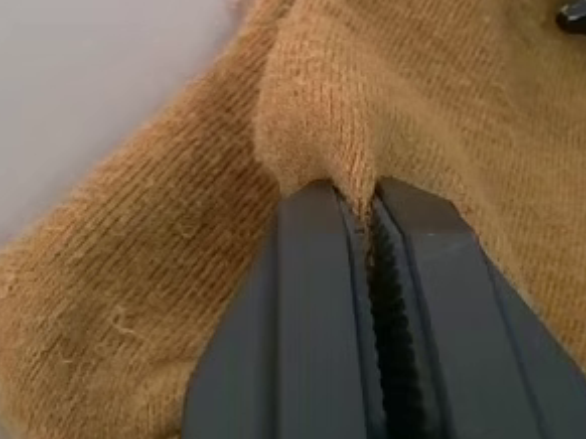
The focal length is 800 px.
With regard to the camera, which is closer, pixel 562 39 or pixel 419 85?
pixel 419 85

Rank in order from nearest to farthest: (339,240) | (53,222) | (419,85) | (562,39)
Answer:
(339,240)
(53,222)
(419,85)
(562,39)

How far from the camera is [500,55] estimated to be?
150 millimetres

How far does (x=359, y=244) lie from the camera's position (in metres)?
0.083

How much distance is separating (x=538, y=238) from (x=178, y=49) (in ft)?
0.228

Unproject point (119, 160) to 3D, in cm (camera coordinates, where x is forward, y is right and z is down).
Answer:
(11.0, -2.4, -0.8)

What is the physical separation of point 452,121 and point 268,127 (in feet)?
0.134

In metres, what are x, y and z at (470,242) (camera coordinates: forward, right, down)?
(0.080, 0.018, 0.002)

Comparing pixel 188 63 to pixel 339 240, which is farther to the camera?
pixel 188 63

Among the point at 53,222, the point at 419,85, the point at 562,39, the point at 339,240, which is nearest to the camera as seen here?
the point at 339,240

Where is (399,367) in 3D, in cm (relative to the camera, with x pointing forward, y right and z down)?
(7.1, 0.9, 1.3)

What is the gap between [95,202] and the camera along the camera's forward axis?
0.105 m

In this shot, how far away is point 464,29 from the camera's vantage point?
14.5 cm

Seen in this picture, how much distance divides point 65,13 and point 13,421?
0.069m

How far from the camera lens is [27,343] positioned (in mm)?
95

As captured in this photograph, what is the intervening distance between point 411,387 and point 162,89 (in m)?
0.078

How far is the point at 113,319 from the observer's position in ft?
0.332

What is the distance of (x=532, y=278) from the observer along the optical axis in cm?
12.8

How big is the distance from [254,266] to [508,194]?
0.070 m

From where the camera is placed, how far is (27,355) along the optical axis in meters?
0.095

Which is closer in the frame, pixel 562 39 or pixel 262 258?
pixel 262 258

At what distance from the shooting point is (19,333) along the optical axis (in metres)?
0.096

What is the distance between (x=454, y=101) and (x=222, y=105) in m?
0.043
